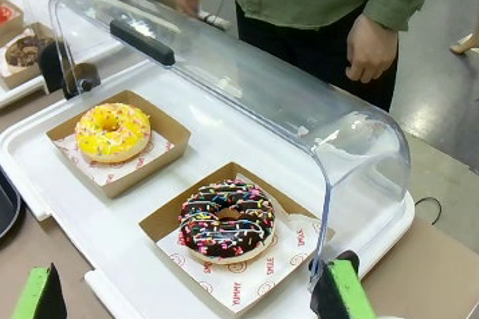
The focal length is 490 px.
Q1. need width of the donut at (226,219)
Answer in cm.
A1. I'd put it at 9.0 cm.

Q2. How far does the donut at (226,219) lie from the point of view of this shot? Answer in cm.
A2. Estimated at 45.5 cm.

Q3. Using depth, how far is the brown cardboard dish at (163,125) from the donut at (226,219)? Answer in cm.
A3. That's roughly 18.9 cm.

